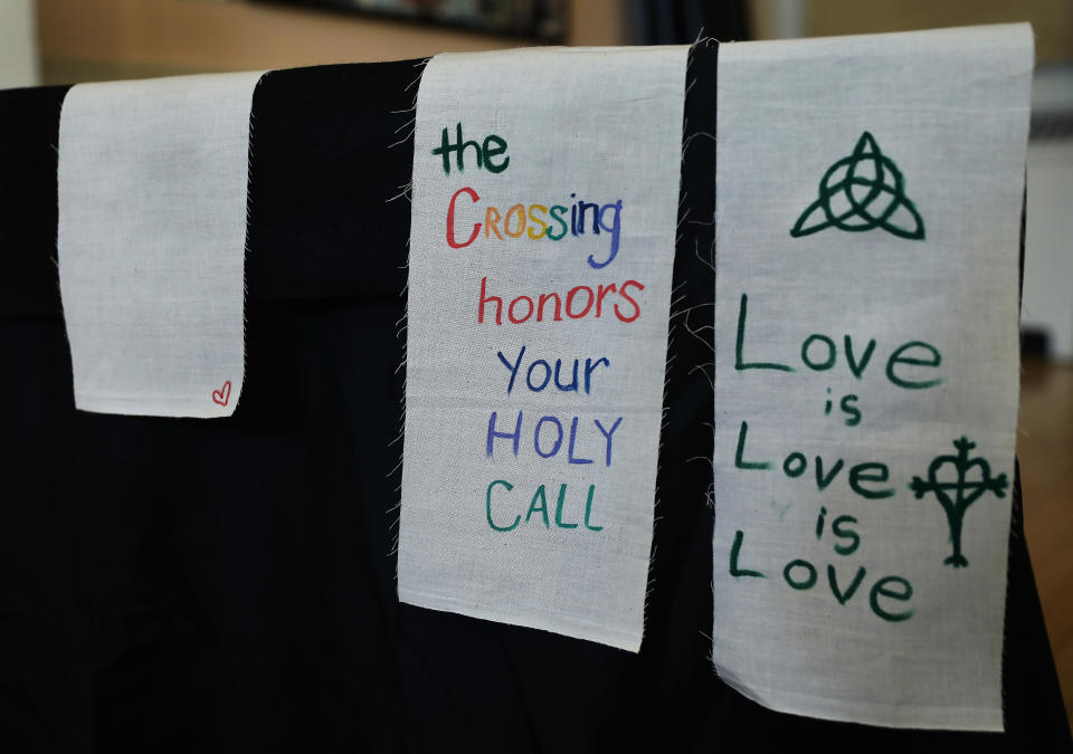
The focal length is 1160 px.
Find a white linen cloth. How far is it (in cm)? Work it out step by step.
Location: (853, 388)
Endpoints: (858, 717), (875, 36)
Size in the image = √((875 − 858)² + (717 − 36)²) = 681 px
True size ≈ 28.0 cm
Depth = focal length × true size / size in the image = 1160 × 28.0 / 681 = 47.7 cm
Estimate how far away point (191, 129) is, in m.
0.551
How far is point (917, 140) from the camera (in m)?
0.460
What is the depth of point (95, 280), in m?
0.575
